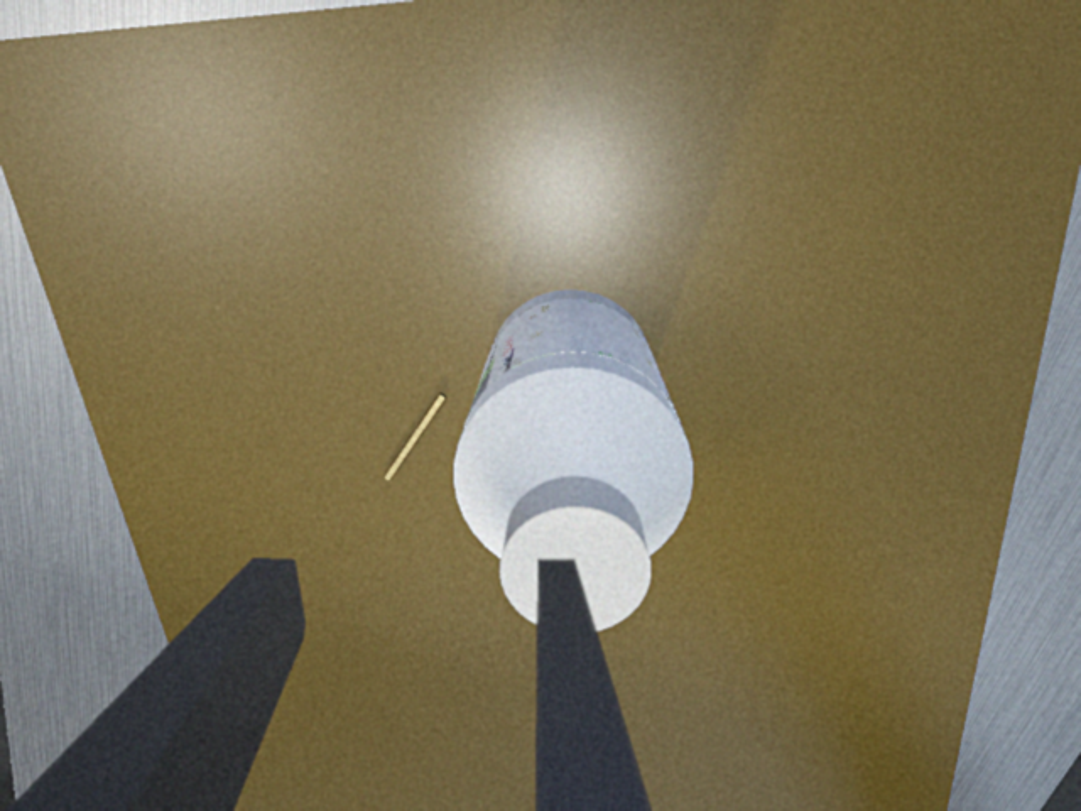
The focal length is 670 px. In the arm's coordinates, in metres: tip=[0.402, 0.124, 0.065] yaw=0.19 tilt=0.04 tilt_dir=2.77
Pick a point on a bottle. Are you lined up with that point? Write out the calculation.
Bottle: pixel (573, 451)
Going straight down, the gripper lands at: (466, 442)
Offset right in the picture ≈ 0.026 m
Offset up in the picture ≈ 0.006 m
Picture right, in the arm's axes = (cos(yaw), sin(yaw)) = (cos(0.19), sin(0.19)) = (0.982, 0.189)
Picture up, in the arm's axes = (-sin(yaw), cos(yaw)) = (-0.189, 0.982)
Move = offset right × picture right + offset up × picture up = 0.026 × (0.982, 0.189) + 0.006 × (-0.189, 0.982) = (0.024, 0.011) m
New position = tip + move = (0.402, 0.124) + (0.024, 0.011) = (0.426, 0.135) m
Length of the move = √(0.024² + 0.011²) = 0.026 m
Lined up (within 0.02 m)? 0.026 ≥ 0.02, so no
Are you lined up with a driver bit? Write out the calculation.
Driver bit: pixel (416, 435)
Going straight down, the gripper lands at: (466, 442)
Offset right in the picture ≈ -0.033 m
Offset up in the picture ≈ -0.038 m
Picture right, in the arm's axes = (cos(yaw), sin(yaw)) = (cos(0.19), sin(0.19)) = (0.982, 0.189)
Picture up, in the arm's axes = (-sin(yaw), cos(yaw)) = (-0.189, 0.982)
Move = offset right × picture right + offset up × picture up = -0.033 × (0.982, 0.189) + (-0.038) × (-0.189, 0.982) = (-0.025, -0.044) m
New position = tip + move = (0.402, 0.124) + (-0.025, -0.044) = (0.377, 0.080) m
Length of the move = √((-0.025)² + (-0.044)²) = 0.051 m
Lined up (within 0.02 m)? 0.051 ≥ 0.02, so no
